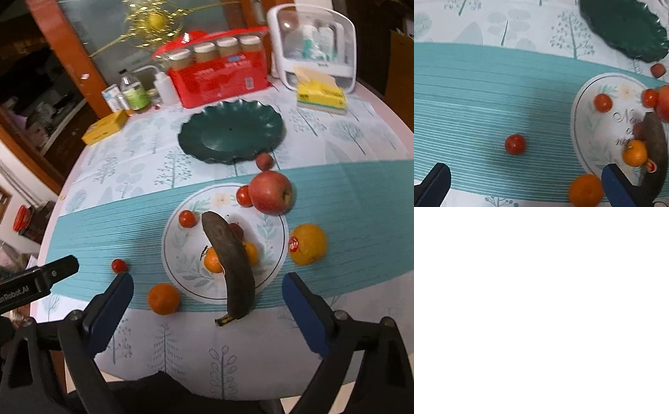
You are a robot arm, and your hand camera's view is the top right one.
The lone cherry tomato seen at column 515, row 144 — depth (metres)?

Around 0.228 metres.

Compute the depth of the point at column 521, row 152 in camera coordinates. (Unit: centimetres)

23.3 centimetres from the camera.

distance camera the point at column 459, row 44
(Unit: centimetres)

About 29.8 centimetres from the camera.

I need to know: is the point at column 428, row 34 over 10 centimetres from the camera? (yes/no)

Yes.

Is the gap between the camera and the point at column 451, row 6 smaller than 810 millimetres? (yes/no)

Yes.

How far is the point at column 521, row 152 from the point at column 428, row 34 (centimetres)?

27.1 centimetres

